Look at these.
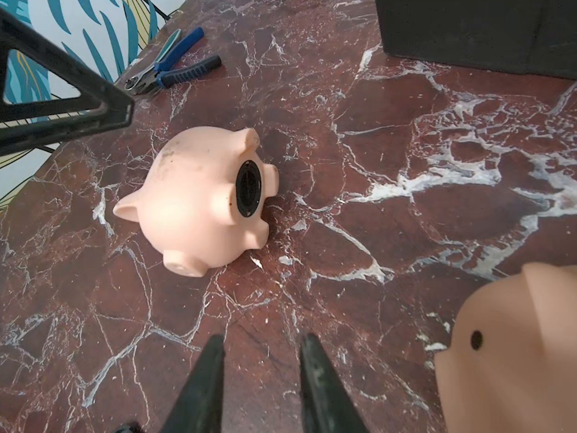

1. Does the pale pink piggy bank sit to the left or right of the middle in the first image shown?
left
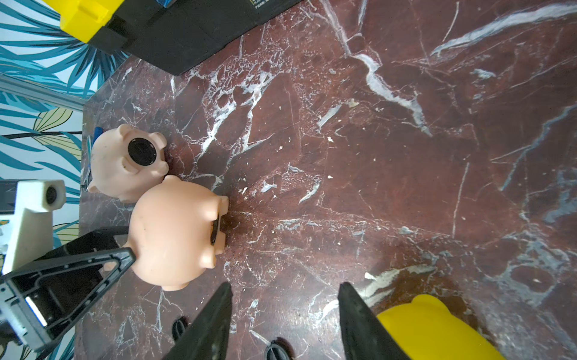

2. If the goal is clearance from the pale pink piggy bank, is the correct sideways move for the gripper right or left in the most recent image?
right
